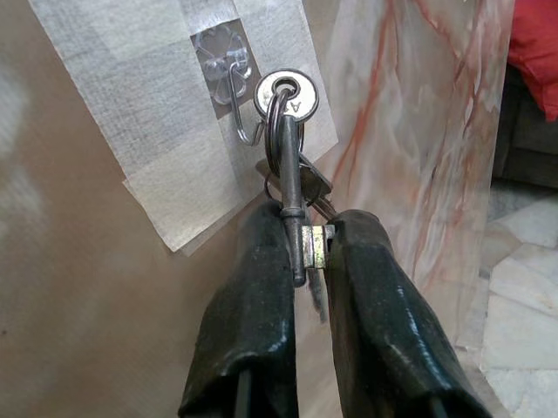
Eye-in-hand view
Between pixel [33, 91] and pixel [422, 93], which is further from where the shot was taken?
Pixel [422, 93] is more distant.

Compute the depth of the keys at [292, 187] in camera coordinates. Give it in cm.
I'd estimate 10.2 centimeters.

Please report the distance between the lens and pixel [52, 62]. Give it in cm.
About 8.2 centimeters from the camera.

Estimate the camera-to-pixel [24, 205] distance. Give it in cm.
About 8.5 centimeters from the camera.

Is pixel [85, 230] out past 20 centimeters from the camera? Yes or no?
no

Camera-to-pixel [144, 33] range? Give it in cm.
It's 9.6 centimeters away.

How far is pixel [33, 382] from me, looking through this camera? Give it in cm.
It's roughly 9.6 centimeters from the lens.

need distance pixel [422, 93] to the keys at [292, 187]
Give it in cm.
~22.0 centimeters

